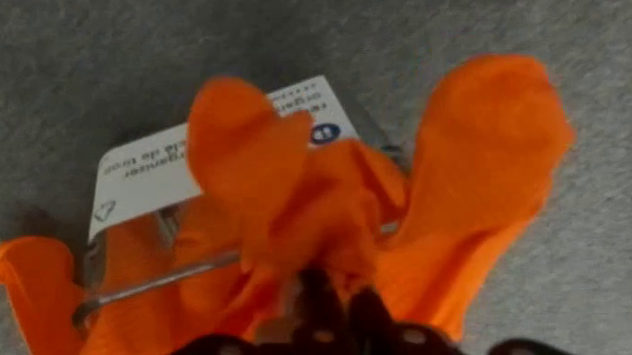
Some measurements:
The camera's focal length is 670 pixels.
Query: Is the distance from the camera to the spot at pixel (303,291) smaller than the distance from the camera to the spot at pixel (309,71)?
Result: Yes.
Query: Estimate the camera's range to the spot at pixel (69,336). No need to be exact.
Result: 20 cm.
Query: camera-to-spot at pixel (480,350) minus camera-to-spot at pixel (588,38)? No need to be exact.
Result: 13 cm.
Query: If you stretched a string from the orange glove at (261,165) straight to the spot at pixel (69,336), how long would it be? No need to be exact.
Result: 9 cm.
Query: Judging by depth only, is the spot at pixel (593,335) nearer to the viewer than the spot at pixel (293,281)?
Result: No.
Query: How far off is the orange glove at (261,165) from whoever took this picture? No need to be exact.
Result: 15 cm.
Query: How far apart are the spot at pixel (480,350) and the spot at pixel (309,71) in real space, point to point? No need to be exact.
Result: 22 cm.
